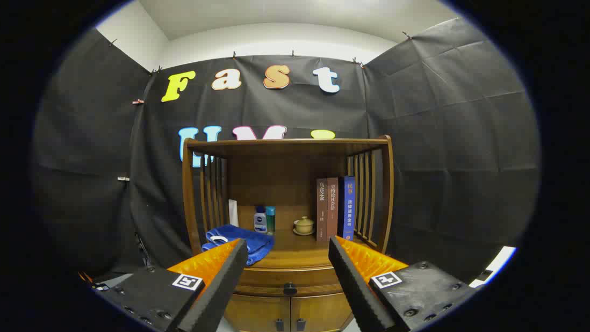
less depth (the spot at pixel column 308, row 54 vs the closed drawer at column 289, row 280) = closed drawer at column 289, row 280
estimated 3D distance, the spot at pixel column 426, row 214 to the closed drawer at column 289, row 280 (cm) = 85.7
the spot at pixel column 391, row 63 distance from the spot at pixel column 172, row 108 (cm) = 179.8
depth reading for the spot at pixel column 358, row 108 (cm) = 125.9
